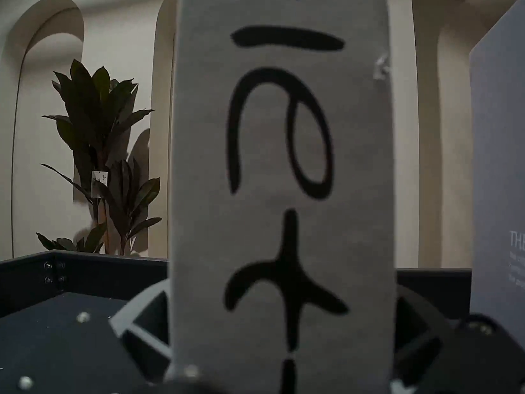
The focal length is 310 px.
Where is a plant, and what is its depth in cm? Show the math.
Location: (130, 195)
Opposite edges: (109, 212), (156, 196)
Size in pixels = sqrt((156 - 109)^2 + (212 - 196)^2) = 50 px
Physical size: about 24.1 cm
Distance from the camera = focal length * physical size / size in pixels = 310 * 24.1 / 50 = 149.4 cm
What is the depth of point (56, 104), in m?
1.886
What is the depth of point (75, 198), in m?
1.628
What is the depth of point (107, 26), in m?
1.622
